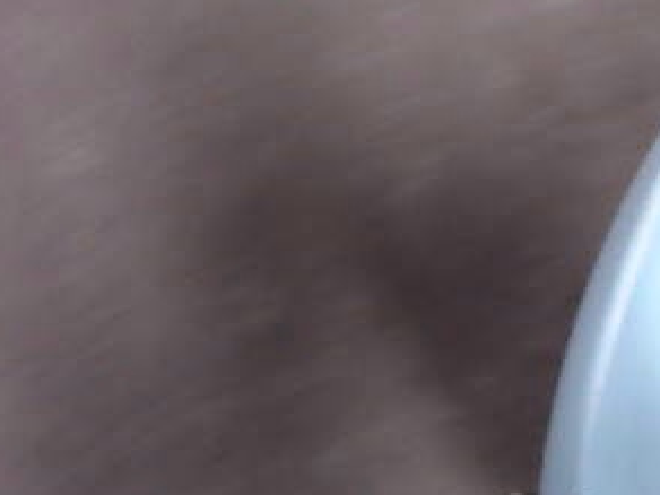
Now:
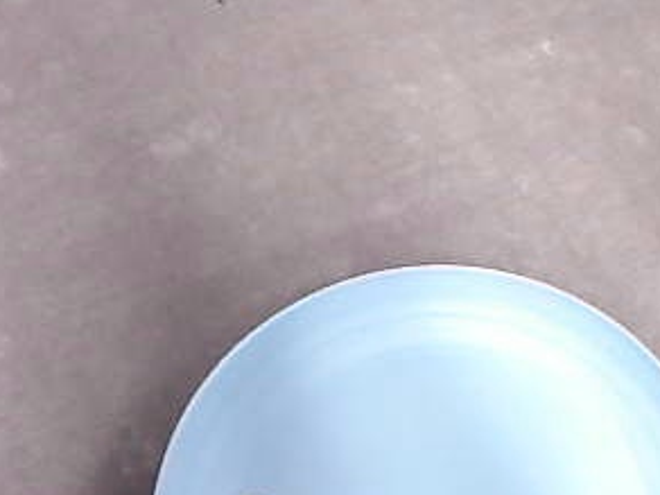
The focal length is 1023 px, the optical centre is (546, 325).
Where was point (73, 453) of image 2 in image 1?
[182, 294]
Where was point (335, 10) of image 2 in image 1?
out of view
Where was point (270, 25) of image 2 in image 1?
out of view
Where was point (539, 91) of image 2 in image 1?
out of view
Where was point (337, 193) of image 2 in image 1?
out of view
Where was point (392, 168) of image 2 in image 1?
out of view
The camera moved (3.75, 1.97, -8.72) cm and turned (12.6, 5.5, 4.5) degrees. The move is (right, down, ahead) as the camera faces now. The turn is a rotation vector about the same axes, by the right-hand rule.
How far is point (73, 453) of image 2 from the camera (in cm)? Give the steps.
In image 1: (182, 294)
Lens distortion: small
Corrected for the turn = (182, 294) rotated by (-12.6, -5.5, -4.5) degrees = (65, 560)
Disparity in y = 560 - 453 = 107 px
Pixels from centre = 560 - 325 = 235 px
Depth = (focal length · move down - pixels from centre · move ahead) / disparity = (1023 · 1.97 - 235 · (-8.72)) / 107 = (2015.31 - (-2049.2)) / 107 = 4064.51 / 107 = 38.0 cm
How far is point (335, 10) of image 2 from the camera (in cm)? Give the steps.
In image 1: out of view, so can't triangulate
Depth ≈ 50.4 cm
